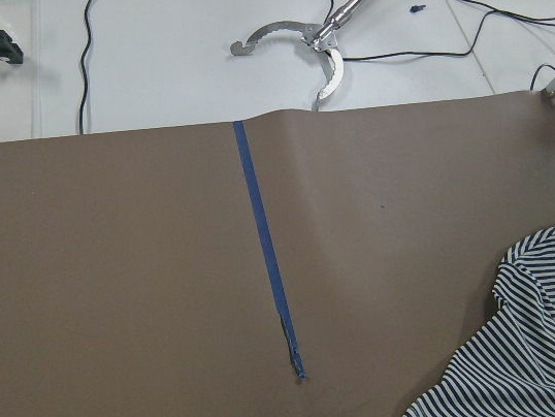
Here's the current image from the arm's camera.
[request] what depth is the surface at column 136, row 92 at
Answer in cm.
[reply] Around 59.5 cm.
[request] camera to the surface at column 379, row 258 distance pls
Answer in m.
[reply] The depth is 0.437 m.
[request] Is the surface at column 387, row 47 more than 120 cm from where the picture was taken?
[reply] no
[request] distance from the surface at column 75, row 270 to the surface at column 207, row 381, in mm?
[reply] Looks like 139 mm.
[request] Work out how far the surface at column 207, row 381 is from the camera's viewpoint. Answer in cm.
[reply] 36.6 cm.
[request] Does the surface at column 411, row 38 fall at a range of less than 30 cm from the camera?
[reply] no
